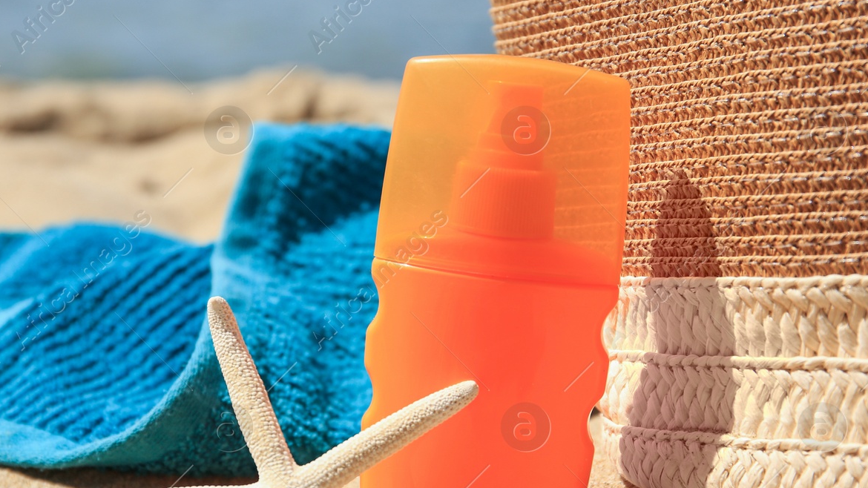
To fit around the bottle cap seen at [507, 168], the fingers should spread 3 inches.
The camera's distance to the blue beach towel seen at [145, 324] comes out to 21 inches.
